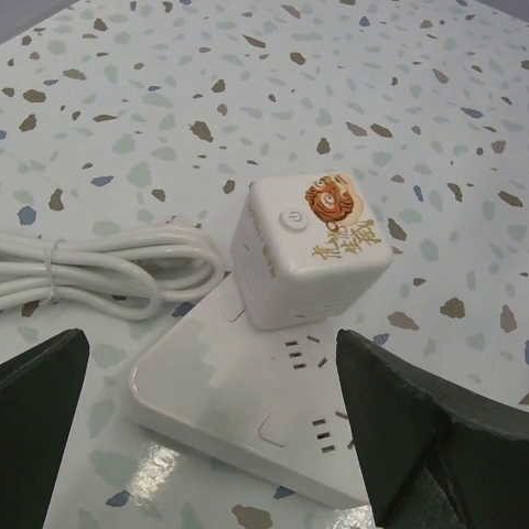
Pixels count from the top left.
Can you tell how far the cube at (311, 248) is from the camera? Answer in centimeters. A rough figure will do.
18 centimeters
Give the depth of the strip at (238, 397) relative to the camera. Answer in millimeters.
204 millimeters
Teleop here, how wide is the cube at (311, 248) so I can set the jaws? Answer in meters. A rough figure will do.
0.08 meters
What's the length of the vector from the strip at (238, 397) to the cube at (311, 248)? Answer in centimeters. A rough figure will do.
8 centimeters
